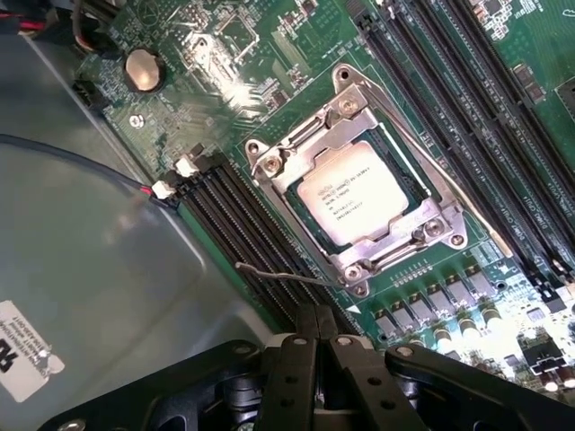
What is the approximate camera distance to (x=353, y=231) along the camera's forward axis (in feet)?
0.578

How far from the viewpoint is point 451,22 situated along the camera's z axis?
0.141m

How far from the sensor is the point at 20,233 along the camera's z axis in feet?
0.442

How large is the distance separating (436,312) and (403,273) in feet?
0.090

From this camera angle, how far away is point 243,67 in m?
0.172

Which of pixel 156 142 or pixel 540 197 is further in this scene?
pixel 156 142

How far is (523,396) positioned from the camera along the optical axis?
0.077 m

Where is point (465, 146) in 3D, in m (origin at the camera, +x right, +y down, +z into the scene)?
(0.078, -0.032, 0.154)

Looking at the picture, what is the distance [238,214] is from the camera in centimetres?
19.3

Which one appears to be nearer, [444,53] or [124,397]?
[124,397]

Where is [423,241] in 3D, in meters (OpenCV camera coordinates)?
(0.066, 0.010, 0.170)

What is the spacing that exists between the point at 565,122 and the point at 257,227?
0.487ft

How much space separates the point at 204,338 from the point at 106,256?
0.063m

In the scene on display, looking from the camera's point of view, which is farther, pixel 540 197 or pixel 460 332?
pixel 460 332

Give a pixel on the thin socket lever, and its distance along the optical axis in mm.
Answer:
(287,276), 200 mm

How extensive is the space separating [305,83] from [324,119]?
0.067 feet

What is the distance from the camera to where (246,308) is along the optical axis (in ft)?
0.713

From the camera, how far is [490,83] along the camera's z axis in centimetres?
14.4
